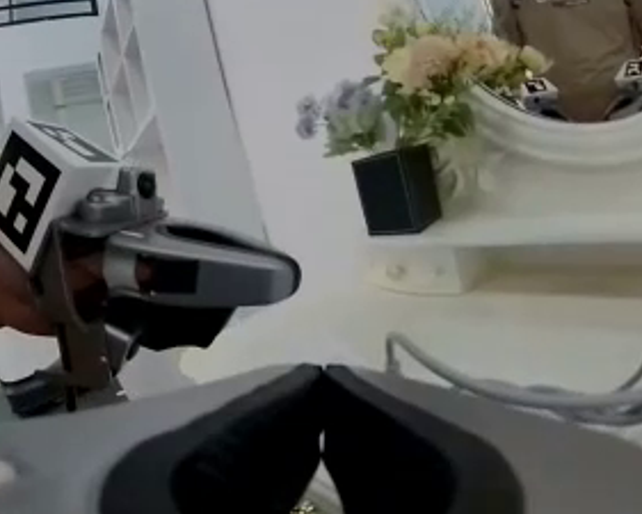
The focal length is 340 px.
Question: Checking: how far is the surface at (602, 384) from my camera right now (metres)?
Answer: 0.243

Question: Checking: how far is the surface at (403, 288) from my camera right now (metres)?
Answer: 0.524

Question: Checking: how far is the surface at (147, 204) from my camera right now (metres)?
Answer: 0.221

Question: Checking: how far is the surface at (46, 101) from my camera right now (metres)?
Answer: 2.769

